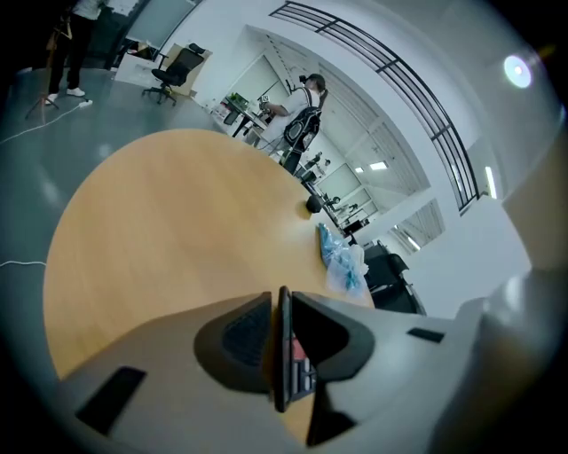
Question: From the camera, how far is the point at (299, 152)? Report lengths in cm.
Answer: 122.3 cm

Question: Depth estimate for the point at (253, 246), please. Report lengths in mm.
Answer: 204 mm

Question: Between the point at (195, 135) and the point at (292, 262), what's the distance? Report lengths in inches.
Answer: 14.3 in

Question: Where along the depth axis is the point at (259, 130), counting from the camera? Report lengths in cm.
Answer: 273.2 cm

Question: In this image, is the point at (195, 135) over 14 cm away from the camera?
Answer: yes

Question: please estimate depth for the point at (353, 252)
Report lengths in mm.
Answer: 582 mm

